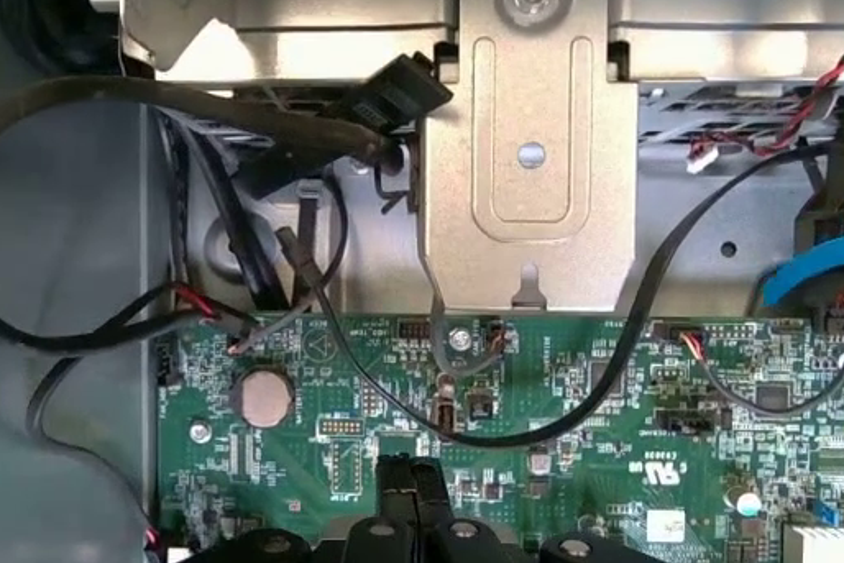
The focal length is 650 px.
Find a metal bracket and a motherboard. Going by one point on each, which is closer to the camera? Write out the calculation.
Metal bracket: at (529, 171), depth ≈ 14.7 cm
Motherboard: at (275, 434), depth ≈ 23.6 cm
Depths: 14.7 < 23.6
Closer to the camera: metal bracket
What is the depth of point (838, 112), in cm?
17.8
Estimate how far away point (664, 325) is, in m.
0.221
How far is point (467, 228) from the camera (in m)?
0.148
